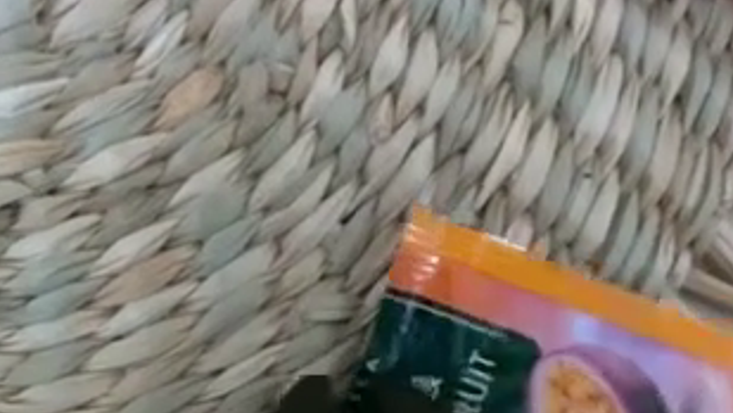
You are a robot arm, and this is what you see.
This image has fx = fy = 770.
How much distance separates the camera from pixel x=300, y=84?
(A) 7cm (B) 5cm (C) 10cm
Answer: (C) 10cm
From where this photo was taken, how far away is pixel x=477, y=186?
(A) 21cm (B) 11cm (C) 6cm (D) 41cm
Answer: (B) 11cm
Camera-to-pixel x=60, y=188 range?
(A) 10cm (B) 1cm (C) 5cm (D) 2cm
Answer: (A) 10cm
